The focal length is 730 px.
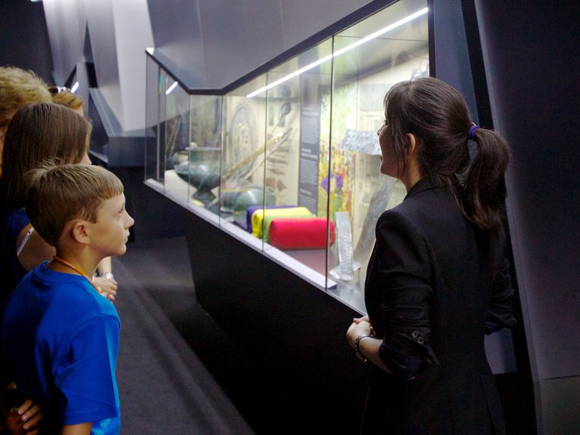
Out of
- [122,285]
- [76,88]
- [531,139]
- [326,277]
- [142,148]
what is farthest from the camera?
[76,88]

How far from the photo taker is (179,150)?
6.19m

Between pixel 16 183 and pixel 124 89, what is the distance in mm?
8390

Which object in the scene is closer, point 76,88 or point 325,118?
point 325,118

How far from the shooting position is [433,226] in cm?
147

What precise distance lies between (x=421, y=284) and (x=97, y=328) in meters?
0.62

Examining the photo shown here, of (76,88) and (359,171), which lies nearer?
(359,171)

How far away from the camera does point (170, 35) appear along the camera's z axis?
28.9 ft

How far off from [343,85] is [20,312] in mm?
1767

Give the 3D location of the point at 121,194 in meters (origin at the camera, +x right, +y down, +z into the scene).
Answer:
(-0.34, -0.05, 1.46)

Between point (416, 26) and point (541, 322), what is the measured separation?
957mm

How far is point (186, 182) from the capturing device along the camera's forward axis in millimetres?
5882

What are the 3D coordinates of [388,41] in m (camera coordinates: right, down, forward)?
(0.33, -0.59, 2.46)

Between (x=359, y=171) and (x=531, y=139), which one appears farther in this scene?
(x=359, y=171)

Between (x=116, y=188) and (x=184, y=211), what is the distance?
4310 mm

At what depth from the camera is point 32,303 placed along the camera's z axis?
1.33 m

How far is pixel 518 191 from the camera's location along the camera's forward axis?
2.09m

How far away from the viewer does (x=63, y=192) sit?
138cm

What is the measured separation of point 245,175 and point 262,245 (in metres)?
0.59

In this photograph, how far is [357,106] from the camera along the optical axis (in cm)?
272

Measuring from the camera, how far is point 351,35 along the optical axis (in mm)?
2645

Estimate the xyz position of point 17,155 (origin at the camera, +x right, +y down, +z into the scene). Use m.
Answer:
(-0.63, -0.14, 1.66)

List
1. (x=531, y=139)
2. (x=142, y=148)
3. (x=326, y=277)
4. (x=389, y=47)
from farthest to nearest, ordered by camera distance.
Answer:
(x=142, y=148), (x=326, y=277), (x=389, y=47), (x=531, y=139)
